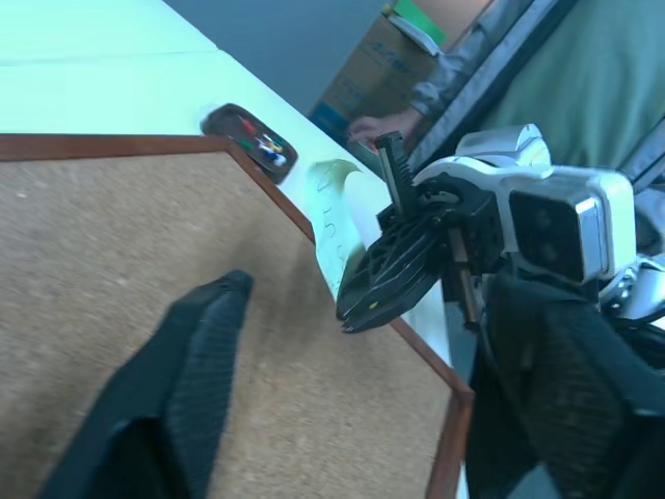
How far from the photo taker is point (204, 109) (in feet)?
1.329

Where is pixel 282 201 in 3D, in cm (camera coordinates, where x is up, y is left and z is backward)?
(4.2, 4.2, -34.2)

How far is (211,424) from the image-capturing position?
0.240 feet

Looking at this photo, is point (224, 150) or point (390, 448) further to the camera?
point (224, 150)

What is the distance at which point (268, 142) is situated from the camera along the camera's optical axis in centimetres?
41.1

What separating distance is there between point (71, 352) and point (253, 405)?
3.03 inches

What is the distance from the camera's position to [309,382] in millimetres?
215

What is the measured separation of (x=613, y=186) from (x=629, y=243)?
0.027 meters

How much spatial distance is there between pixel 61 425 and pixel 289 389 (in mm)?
99

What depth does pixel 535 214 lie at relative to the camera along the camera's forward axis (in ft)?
0.559

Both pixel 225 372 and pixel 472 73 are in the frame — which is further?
pixel 472 73

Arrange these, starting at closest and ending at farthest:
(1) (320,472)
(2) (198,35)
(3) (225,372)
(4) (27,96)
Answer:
(3) (225,372) < (1) (320,472) < (4) (27,96) < (2) (198,35)

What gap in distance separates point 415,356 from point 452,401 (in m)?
0.041

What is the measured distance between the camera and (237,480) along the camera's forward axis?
0.155 m

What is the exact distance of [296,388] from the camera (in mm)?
207

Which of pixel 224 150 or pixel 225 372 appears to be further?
pixel 224 150

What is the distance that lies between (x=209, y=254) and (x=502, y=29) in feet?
2.978

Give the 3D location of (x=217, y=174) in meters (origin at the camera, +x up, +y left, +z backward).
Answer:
(0.058, 0.085, -0.303)

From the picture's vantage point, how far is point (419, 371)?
295mm

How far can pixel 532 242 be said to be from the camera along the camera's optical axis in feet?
0.583

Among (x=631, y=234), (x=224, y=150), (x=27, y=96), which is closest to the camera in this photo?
(x=631, y=234)

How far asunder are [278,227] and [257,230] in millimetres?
27

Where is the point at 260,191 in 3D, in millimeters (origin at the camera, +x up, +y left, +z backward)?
(48, 58, -329)
